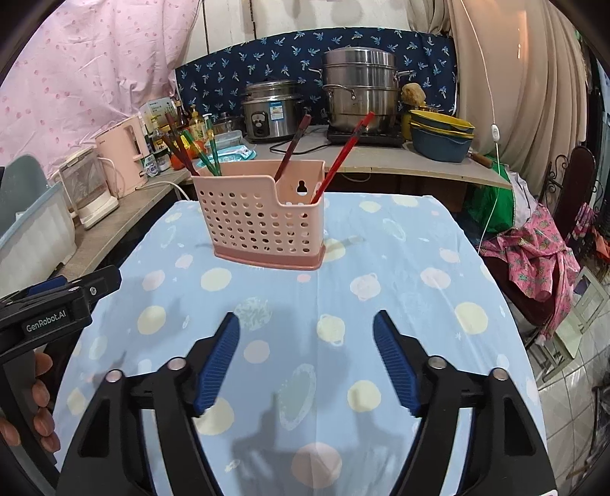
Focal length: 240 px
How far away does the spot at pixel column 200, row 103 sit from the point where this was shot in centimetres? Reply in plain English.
That's 101.8 centimetres.
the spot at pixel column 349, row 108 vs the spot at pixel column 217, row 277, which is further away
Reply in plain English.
The spot at pixel column 349, row 108, by depth.
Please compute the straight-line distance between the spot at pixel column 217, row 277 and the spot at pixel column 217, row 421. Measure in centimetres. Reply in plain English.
About 21.1 centimetres apart.
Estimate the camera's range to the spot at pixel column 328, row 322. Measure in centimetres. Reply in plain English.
Close to 27.4 centimetres.
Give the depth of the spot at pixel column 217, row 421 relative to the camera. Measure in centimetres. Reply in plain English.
18.6 centimetres or so.
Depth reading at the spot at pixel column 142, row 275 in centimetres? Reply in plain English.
Estimated at 35.3 centimetres.
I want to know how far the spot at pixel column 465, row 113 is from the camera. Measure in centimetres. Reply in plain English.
Roughly 74.9 centimetres from the viewpoint.
